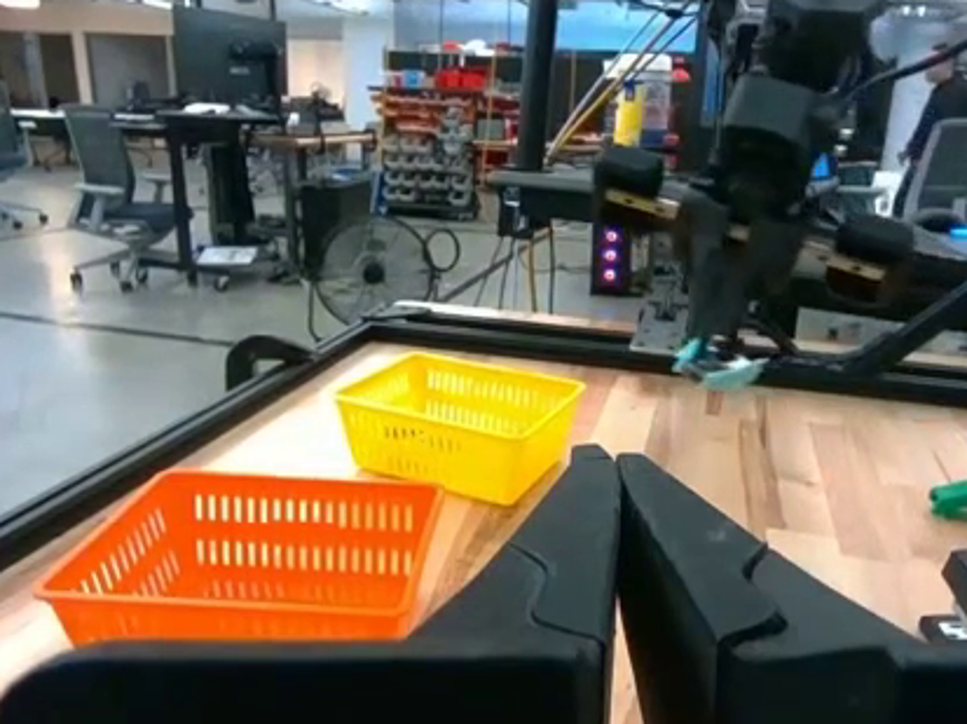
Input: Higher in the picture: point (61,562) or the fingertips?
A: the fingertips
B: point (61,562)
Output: A
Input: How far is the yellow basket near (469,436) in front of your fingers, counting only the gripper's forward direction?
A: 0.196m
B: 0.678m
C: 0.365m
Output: C
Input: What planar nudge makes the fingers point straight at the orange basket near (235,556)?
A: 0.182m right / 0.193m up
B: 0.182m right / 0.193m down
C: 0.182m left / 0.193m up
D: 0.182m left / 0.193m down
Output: D
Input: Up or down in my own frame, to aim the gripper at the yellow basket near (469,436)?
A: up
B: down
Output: B
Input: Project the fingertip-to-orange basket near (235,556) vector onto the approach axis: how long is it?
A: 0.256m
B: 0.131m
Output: A
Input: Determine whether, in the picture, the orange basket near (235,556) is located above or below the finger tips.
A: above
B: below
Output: B
